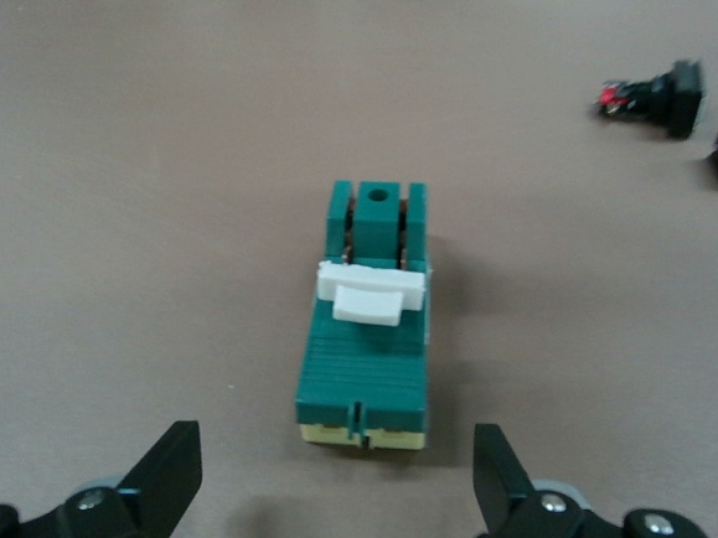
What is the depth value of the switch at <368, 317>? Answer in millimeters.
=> About 162 millimeters.
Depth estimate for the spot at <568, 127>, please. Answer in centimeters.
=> About 33.2 centimeters.
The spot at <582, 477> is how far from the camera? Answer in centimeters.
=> About 16.4 centimeters.
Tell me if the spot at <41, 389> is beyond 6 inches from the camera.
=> Yes.
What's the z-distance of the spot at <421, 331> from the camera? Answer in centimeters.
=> About 17.4 centimeters.
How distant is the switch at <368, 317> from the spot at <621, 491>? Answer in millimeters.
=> About 104 millimeters.
